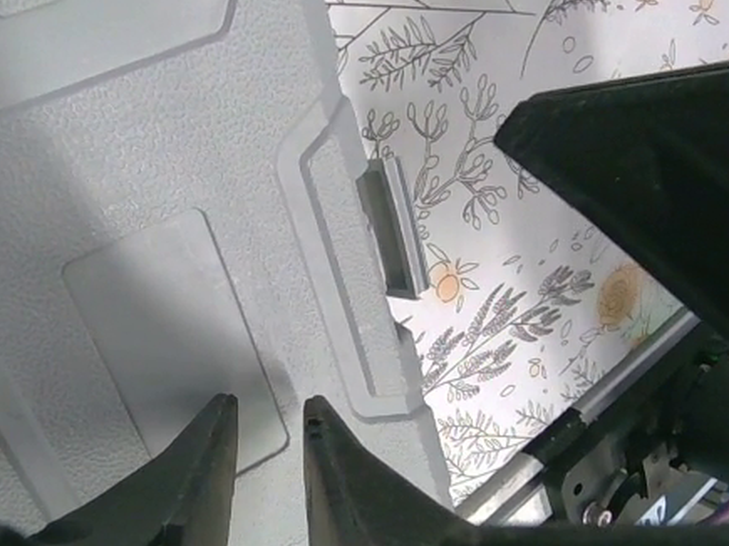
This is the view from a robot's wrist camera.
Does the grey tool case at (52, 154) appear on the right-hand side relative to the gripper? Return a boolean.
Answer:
false
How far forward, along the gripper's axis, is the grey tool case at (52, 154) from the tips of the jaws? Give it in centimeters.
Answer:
about 2.1 centimeters
